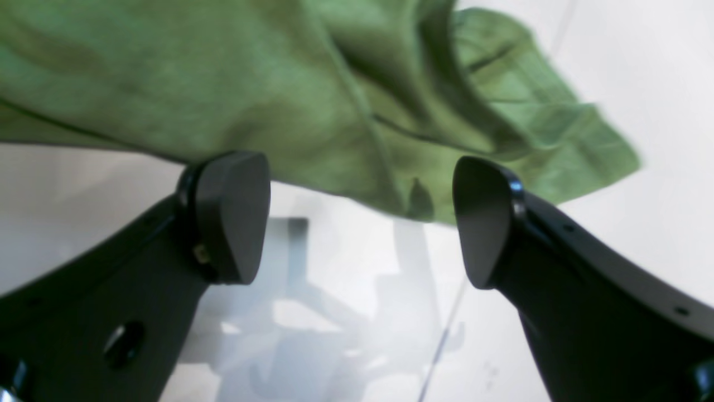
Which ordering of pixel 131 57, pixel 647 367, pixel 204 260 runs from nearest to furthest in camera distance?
1. pixel 647 367
2. pixel 204 260
3. pixel 131 57

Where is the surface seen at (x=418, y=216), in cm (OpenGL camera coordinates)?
(3.0, -0.8, -15.5)

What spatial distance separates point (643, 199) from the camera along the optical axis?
178 mm

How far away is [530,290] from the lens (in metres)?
0.07

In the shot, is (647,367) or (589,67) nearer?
(647,367)

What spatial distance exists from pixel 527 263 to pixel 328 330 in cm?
11.3

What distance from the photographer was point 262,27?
0.418 ft

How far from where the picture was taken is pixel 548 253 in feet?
0.21

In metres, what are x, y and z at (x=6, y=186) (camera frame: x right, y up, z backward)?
(-0.148, 0.006, -0.126)

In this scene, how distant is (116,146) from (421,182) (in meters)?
0.14

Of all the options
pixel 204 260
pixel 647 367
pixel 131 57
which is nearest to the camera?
pixel 647 367

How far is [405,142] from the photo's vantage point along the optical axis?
0.488 ft

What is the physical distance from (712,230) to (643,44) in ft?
0.41

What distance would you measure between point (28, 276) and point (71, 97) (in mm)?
80

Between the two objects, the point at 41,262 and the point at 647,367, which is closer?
the point at 647,367

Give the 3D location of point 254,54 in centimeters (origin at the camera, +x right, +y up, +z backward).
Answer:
(-4.3, 6.1, -12.8)

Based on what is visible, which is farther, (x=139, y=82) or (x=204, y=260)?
(x=139, y=82)

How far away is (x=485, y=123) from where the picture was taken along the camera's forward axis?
0.15m

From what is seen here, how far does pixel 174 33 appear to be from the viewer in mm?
125

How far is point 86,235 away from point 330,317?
4.57 inches

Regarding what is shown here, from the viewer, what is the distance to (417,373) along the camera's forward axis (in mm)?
166

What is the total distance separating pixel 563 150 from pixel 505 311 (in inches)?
3.67

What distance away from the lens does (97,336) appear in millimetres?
50
